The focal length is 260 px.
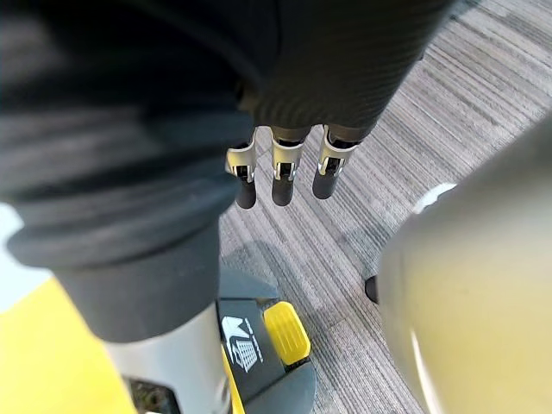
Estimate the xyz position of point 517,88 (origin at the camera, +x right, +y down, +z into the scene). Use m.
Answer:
(0.513, -0.263, 0.525)

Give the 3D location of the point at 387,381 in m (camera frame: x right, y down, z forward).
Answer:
(0.231, 0.320, 0.504)

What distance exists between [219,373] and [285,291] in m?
0.56

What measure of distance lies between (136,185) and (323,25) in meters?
0.05

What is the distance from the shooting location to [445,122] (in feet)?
1.86

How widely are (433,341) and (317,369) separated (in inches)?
20.94

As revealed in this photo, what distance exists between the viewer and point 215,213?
0.206 feet

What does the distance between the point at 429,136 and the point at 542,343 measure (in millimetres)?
605

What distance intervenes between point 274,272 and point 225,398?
568mm

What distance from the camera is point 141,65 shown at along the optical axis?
4.0cm

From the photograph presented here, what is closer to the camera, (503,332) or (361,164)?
(503,332)

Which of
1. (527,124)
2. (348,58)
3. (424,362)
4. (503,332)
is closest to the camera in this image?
(348,58)

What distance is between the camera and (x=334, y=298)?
579 mm

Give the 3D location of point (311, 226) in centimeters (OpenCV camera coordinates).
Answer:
(10.6, 2.4, 63.7)

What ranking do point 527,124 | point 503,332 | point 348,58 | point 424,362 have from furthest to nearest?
point 527,124
point 424,362
point 503,332
point 348,58

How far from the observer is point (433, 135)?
0.57m

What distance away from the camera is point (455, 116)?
0.56 metres

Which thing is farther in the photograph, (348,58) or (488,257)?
(488,257)

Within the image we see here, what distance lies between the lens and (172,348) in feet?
0.22

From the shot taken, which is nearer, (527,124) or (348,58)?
(348,58)

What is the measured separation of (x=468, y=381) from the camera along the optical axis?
3.71 inches

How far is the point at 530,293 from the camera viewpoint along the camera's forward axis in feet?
0.26

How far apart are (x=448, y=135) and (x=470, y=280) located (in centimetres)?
59.5
